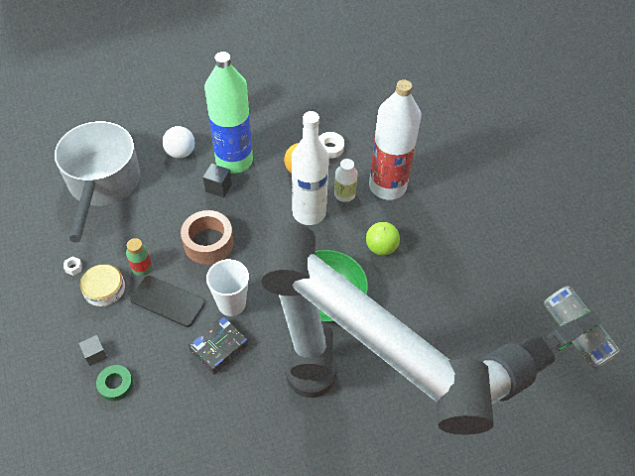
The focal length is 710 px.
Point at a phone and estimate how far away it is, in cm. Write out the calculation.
Position in the image: (168, 300)
Opposite edges: (138, 287), (198, 314)
Apparent span = √((198 - 138)² + (314 - 287)²) = 66 px
Physical span ≈ 14.1 cm
Distance = focal length · physical span / apparent span = 710 · 14.1 / 66 = 151.7 cm
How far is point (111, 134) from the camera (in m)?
1.636
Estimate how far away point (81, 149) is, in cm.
164.8
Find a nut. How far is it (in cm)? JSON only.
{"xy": [70, 263], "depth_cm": 150.0}
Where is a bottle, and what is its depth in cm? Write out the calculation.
Position in the image: (310, 175)
Opposite edges: (292, 168), (327, 168)
Apparent span = 327 - 292 = 35 px
Physical span ≈ 7.2 cm
Distance = focal length · physical span / apparent span = 710 · 7.2 / 35 = 146.1 cm
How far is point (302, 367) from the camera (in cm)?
125.3
